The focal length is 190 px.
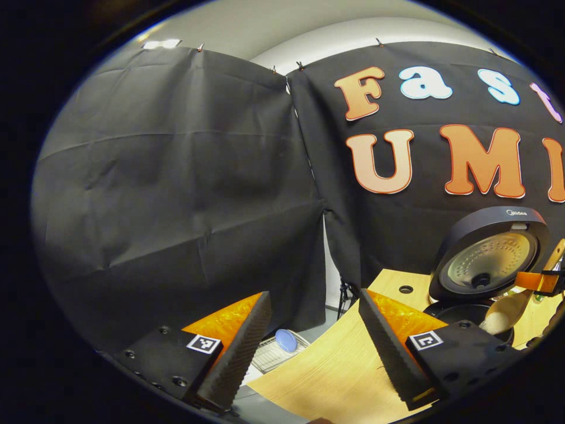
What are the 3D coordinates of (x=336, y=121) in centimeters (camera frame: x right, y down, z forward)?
(27.2, -56.0, 86.9)

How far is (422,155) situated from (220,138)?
0.790 m

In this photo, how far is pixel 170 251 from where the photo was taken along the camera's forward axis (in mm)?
460

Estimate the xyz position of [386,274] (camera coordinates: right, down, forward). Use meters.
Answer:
(0.449, 0.316, 0.692)

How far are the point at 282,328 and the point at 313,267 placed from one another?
0.560 metres

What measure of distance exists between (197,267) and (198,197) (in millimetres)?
241

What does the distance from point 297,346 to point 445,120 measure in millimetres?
1745

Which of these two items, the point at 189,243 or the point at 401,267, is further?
the point at 401,267

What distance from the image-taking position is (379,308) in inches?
3.78

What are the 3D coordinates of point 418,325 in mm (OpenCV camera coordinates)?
(71, 73, 64)

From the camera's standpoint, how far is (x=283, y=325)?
3.359ft

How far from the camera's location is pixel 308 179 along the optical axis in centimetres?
100.5

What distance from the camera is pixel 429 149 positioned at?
0.528m

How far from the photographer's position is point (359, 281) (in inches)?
41.96

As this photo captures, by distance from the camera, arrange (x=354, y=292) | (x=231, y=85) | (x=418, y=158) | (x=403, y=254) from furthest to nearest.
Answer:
(x=354, y=292) > (x=403, y=254) > (x=231, y=85) > (x=418, y=158)

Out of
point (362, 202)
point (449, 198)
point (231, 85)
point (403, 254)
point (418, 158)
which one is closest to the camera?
point (449, 198)

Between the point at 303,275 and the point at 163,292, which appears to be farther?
the point at 303,275

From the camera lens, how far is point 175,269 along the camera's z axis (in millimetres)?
461

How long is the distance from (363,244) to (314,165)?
581 mm

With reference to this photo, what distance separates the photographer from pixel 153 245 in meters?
0.424

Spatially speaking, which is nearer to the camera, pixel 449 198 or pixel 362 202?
pixel 449 198

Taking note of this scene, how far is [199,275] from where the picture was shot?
51.5 cm

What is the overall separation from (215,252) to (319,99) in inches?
41.30
